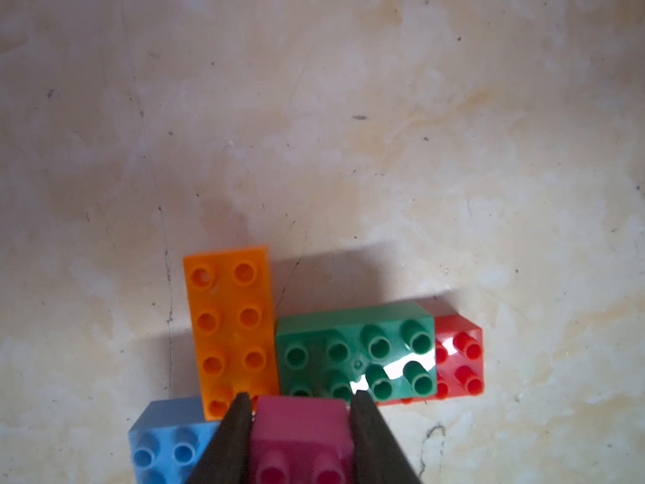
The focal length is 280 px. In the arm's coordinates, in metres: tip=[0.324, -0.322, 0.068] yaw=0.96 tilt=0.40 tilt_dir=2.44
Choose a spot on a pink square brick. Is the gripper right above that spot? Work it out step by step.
Pink square brick: pixel (300, 439)
Going straight down, the gripper lands at: (298, 407)
Offset right in the image: about -0.001 m
Offset up in the image: about 0.004 m
Image right, in the arm's axes = (cos(yaw), sin(yaw)) = (cos(0.96), sin(0.96)) = (0.574, 0.819)
Image up, in the arm's axes = (-sin(yaw), cos(yaw)) = (-0.819, 0.574)
Move = offset right * image right + offset up * image up = -0.001 * (0.574, 0.819) + 0.004 * (-0.819, 0.574) = (-0.004, 0.001) m
New position = tip + move = (0.324, -0.322) + (-0.004, 0.001) = (0.320, -0.321) m
Length of the move = sqrt((-0.004)^2 + 0.001^2) = 0.004 m
Lined up (within 0.02 m)? 0.004 < 0.02, so yes
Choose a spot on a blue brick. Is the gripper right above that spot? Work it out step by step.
Blue brick: pixel (162, 451)
Going straight down, the gripper lands at: (298, 407)
Offset right in the image: about -0.055 m
Offset up in the image: about -0.028 m
Image right, in the arm's axes = (cos(yaw), sin(yaw)) = (cos(0.96), sin(0.96)) = (0.574, 0.819)
Image up, in the arm's axes = (-sin(yaw), cos(yaw)) = (-0.819, 0.574)
Move = offset right * image right + offset up * image up = -0.055 * (0.574, 0.819) + (-0.028) * (-0.819, 0.574) = (-0.009, -0.061) m
New position = tip + move = (0.324, -0.322) + (-0.009, -0.061) = (0.315, -0.383) m
Length of the move = sqrt((-0.009)^2 + (-0.061)^2) = 0.062 m
Lined up (within 0.02 m)? 0.062 >= 0.02, so no
